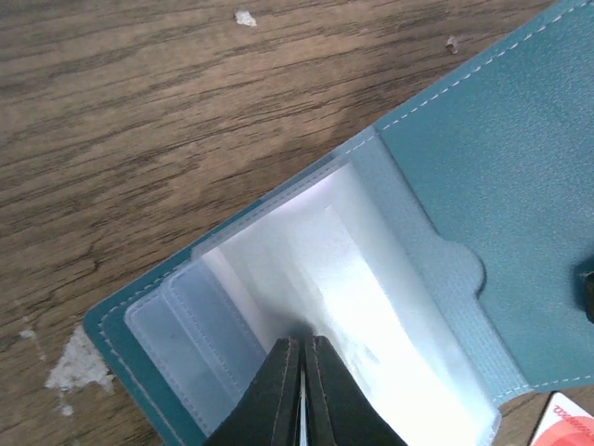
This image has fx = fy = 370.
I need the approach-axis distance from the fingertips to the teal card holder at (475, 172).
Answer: 0.025 m more.
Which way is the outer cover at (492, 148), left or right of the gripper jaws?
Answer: My answer: right.
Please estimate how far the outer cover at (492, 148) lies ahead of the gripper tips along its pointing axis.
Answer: Around 0.024 m to go.
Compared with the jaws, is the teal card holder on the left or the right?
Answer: Right.
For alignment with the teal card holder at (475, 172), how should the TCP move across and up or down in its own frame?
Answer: Move 0.048 m right and 0.043 m up.
